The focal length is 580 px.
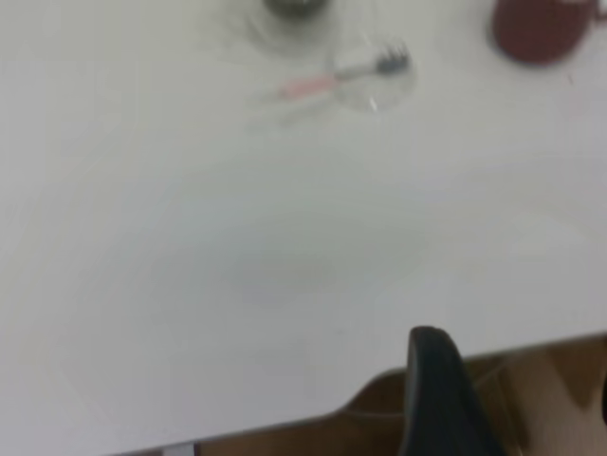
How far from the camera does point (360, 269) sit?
499 mm

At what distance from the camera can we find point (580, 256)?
50.1cm

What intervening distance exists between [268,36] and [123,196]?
22.0cm

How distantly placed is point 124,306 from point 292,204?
168 millimetres

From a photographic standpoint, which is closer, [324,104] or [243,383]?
[243,383]

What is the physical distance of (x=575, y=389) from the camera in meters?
1.276

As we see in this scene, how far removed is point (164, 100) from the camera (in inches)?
22.36

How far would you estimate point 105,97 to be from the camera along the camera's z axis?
569 mm

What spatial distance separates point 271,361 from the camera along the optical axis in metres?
0.470

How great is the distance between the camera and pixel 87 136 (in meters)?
0.553

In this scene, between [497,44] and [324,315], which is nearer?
[324,315]

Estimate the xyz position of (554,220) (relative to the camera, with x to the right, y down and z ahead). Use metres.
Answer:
(0.214, -0.012, 0.514)

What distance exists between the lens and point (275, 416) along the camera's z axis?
453mm

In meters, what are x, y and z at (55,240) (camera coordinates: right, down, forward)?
(-0.222, 0.005, 0.512)

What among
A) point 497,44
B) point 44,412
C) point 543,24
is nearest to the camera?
point 44,412

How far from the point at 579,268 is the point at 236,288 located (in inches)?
11.49

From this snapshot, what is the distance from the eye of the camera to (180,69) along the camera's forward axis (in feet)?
1.909

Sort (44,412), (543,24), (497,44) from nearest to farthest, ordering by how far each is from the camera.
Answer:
1. (44,412)
2. (543,24)
3. (497,44)

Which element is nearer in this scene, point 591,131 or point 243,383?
point 243,383

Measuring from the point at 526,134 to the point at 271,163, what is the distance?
240mm

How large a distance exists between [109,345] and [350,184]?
0.813 feet

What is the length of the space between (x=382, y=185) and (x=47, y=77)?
0.346 metres

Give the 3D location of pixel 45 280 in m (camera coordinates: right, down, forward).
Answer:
(-0.225, 0.039, 0.497)
